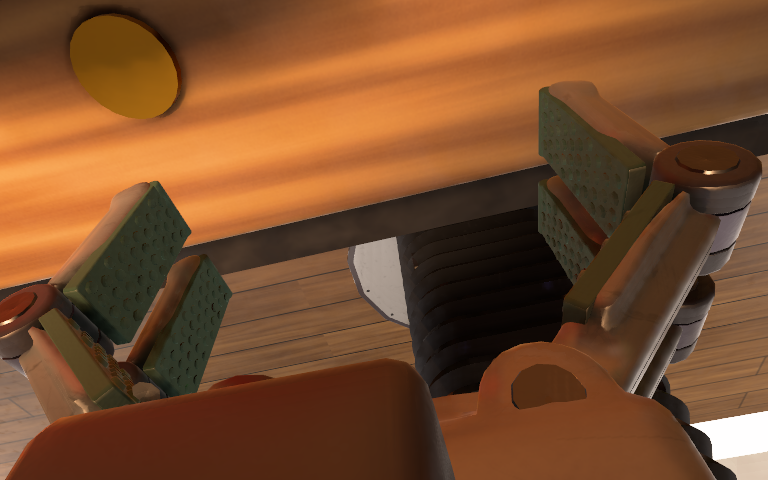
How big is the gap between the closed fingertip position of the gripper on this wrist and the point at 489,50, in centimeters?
20.7

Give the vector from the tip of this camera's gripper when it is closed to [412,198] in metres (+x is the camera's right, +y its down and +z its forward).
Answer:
(0.035, -0.030, 0.275)

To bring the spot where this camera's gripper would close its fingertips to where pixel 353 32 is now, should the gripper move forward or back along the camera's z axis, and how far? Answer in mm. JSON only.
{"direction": "forward", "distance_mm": 138}

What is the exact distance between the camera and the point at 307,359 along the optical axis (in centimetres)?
163.4

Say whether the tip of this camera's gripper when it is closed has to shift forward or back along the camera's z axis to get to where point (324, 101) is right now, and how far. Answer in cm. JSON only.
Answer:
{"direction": "forward", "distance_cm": 16.3}

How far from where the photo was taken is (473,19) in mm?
273

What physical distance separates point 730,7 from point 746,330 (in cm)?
196.1

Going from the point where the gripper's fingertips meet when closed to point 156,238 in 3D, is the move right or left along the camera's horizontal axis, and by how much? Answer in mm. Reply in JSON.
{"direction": "left", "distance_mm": 58}

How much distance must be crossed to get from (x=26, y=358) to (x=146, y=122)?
261mm

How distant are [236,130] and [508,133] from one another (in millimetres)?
205

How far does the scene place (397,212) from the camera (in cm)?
41.9

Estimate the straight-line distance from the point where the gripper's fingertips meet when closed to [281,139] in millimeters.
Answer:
202

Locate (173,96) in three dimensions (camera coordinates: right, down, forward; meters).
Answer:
(-0.142, -0.097, 0.282)

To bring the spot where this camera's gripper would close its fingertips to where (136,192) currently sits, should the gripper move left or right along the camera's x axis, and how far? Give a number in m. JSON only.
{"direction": "left", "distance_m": 0.063}

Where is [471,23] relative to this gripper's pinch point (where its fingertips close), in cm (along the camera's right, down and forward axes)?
(6.5, -13.1, 13.9)

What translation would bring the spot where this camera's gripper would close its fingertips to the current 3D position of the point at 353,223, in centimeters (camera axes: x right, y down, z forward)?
(-2.4, -0.6, 28.8)

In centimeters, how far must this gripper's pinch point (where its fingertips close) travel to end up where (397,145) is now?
19.8

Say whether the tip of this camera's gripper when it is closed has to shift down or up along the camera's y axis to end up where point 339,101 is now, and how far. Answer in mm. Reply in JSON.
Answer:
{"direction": "up", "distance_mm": 88}

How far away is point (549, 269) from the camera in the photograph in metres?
0.632

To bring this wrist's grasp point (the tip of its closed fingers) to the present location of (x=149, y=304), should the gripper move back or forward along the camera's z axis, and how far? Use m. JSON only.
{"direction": "back", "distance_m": 0.024}
